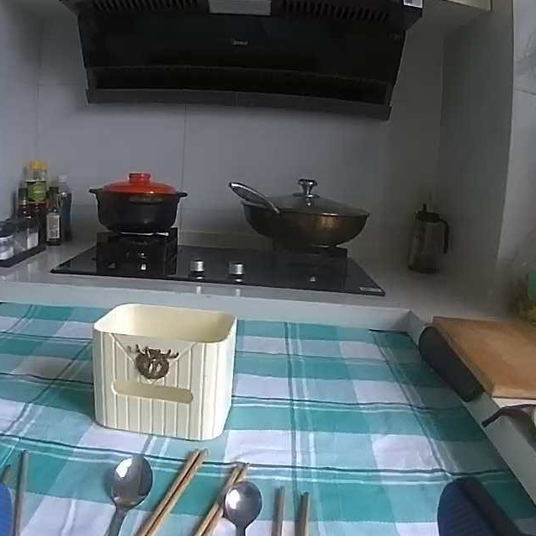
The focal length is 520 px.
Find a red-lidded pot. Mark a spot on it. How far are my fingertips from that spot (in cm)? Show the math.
Where the fingertips would meet: at (227, 467), depth ≈ 12.9 cm
Red-lidded pot: at (135, 204), depth ≈ 122.4 cm
Forward = object depth - fingertip depth = 122.4 - 12.9 = 109.5 cm
Right of the fingertips ≈ -21.3 cm
Down from the fingertips ≈ -33.0 cm
Distance = sqrt(forward^2 + right^2 + down^2) = sqrt(109.5^2 + (-21.3)^2 + (-33.0)^2) = 116.3 cm
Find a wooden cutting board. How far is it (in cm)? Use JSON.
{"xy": [514, 359], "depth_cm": 69.7}
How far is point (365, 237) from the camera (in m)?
1.54
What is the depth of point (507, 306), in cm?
107.2
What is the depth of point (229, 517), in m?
0.47
